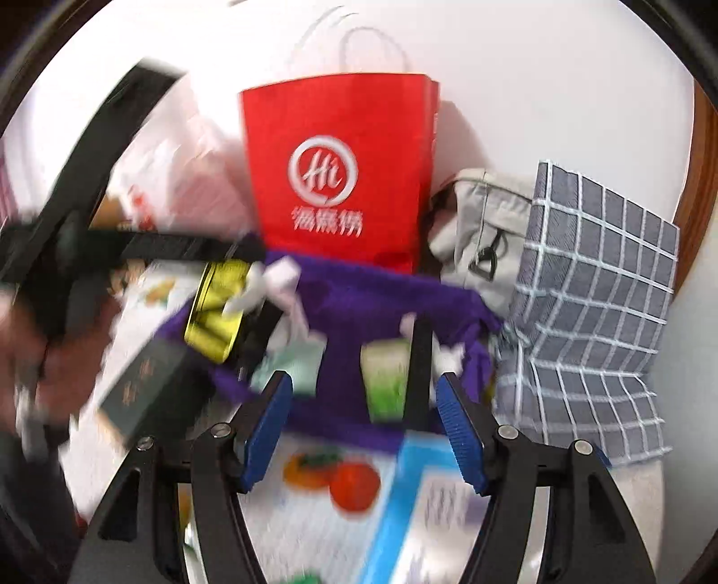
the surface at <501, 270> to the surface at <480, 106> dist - 23.1 cm.
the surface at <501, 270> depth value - 29.3 cm.
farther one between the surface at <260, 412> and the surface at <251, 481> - The surface at <260, 412>.
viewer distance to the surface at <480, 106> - 28.1 cm.
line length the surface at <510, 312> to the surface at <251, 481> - 26.9 cm.
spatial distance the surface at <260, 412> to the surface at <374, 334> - 23.2 cm.
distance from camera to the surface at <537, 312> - 24.0 cm.
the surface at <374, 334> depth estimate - 31.0 cm.
